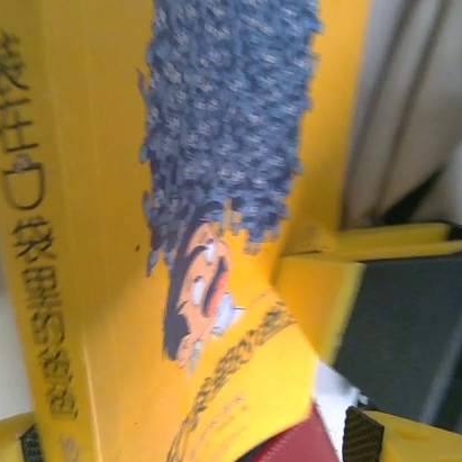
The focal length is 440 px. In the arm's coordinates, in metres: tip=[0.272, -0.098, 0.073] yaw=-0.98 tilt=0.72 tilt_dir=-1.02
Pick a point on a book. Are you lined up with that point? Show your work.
Book: pixel (174, 225)
Spot straight below the gripper: (149, 386)
Gap right in the image ≈ 0.015 m
Gap up in the image ≈ 0.035 m
Image right, in the arm's axes = (cos(yaw), sin(yaw)) = (cos(-0.98), sin(-0.98)) = (0.557, -0.830)
Image up, in the arm's axes = (-sin(yaw), cos(yaw)) = (0.830, 0.557)
Move = gap right * image right + gap up * image up = 0.015 * (0.557, -0.830) + 0.035 * (0.830, 0.557) = (0.037, 0.007) m
Target = tip + move = (0.272, -0.098) + (0.037, 0.007) = (0.309, -0.091) m
Distance to move = sqrt(0.037^2 + 0.007^2) = 0.038 m
Lined up (within 0.02 m)? 0.038 >= 0.02, so no
